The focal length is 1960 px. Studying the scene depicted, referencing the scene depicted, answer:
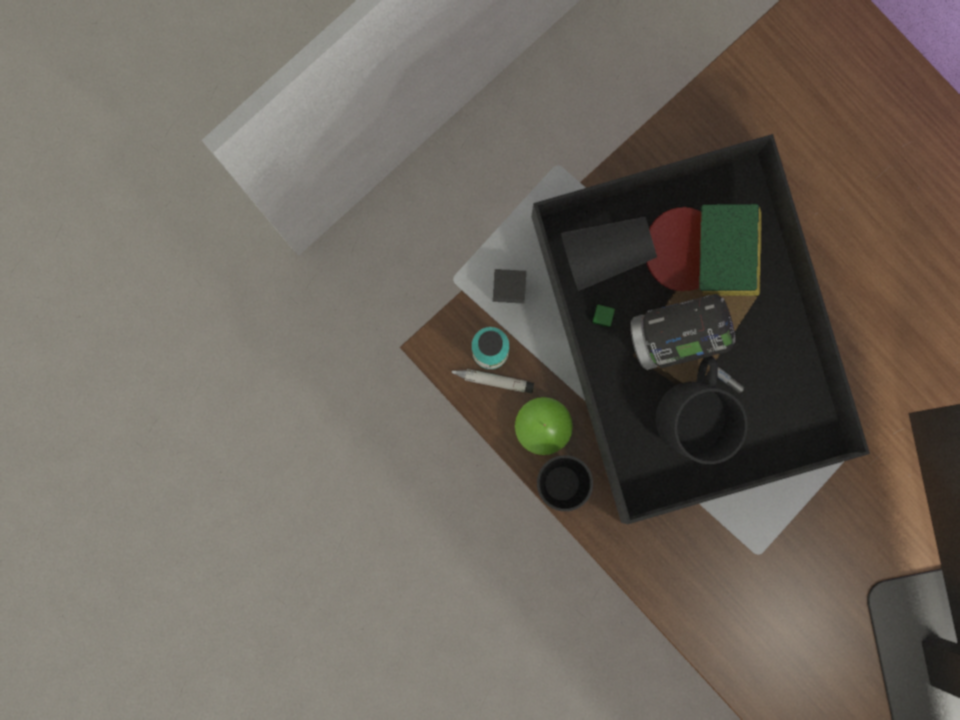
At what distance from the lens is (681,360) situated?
2.332m

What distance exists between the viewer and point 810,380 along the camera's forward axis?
245.6 centimetres

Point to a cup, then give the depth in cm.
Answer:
(607,250), 231.9 cm

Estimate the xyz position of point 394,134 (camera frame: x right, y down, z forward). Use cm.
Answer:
(-13.0, -34.3, 299.3)

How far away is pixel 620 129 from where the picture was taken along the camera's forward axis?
10.654 feet

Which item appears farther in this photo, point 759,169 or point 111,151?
point 111,151

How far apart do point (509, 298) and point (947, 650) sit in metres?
0.668

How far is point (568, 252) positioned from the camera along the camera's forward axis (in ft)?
7.611

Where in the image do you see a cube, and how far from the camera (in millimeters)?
(603, 316), 2440 millimeters

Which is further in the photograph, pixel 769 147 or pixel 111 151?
pixel 111 151

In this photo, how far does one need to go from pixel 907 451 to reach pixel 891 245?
259mm

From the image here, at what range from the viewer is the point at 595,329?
2461mm

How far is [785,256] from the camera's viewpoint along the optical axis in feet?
8.090

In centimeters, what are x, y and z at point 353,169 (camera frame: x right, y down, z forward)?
(-19.1, -28.8, 297.4)

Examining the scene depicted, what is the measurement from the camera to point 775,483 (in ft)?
8.040

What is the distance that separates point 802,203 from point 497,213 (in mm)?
854

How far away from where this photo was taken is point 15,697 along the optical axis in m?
3.193

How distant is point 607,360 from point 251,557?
972 millimetres
